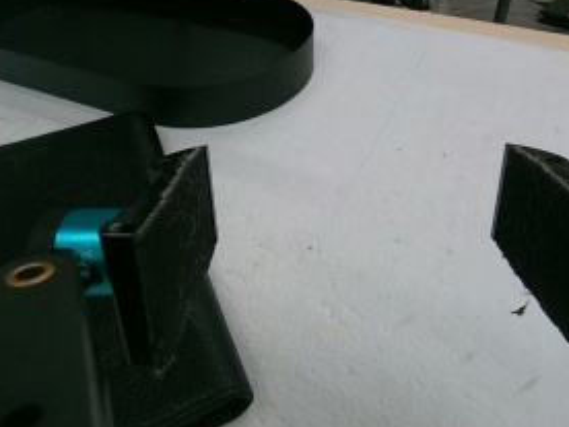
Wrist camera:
Q: How far away does the tray at pixel 130,40 sit from the point where this was shot? Round it.
A: about 0.38 meters
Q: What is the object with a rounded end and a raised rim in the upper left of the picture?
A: A black tray
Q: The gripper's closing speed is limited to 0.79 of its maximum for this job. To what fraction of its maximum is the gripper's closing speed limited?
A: 0.79 of its maximum
Q: Estimate depth: the point at 3,225. Round it.
A: about 0.21 meters
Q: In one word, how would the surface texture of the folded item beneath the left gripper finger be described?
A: Leathery
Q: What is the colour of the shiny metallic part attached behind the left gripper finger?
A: Bright blue
